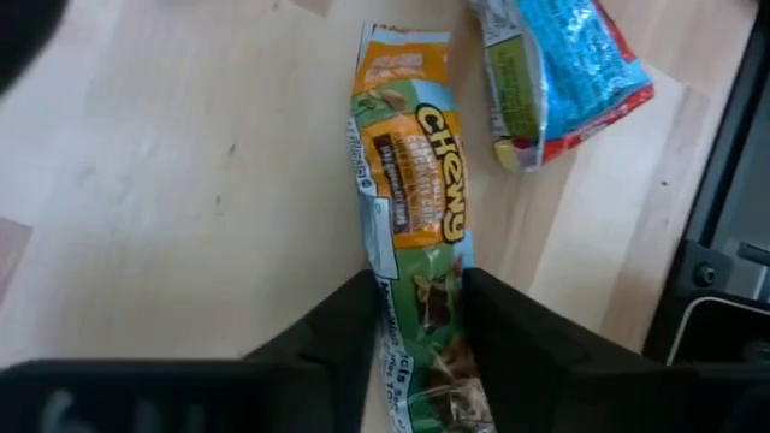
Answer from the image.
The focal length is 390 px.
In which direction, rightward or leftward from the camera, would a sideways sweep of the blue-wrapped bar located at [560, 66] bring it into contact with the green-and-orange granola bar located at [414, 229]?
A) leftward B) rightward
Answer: A)
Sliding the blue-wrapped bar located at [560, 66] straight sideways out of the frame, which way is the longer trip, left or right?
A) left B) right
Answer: A)
